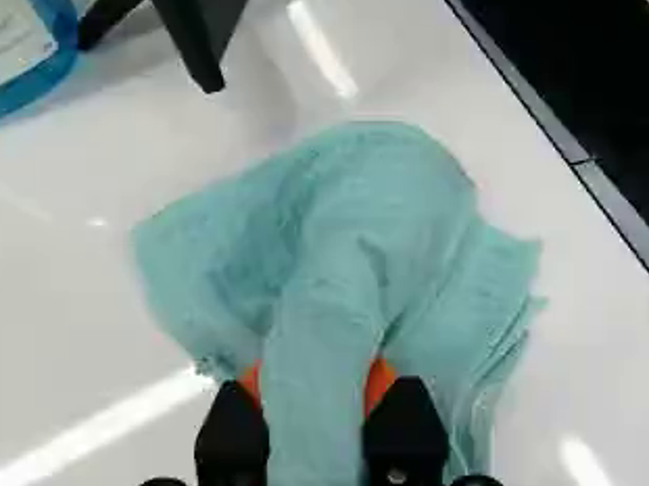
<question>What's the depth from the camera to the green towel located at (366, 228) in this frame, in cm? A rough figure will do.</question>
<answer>Roughly 16 centimetres.</answer>
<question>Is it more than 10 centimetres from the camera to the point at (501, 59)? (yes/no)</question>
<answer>Yes</answer>
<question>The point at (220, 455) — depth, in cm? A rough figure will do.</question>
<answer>Close to 11 centimetres.</answer>
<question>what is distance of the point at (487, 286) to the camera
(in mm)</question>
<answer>Approximately 201 millimetres.</answer>
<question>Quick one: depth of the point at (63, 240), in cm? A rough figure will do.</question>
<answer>I'd estimate 23 centimetres.</answer>
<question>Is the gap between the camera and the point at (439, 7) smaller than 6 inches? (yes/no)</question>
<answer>No</answer>
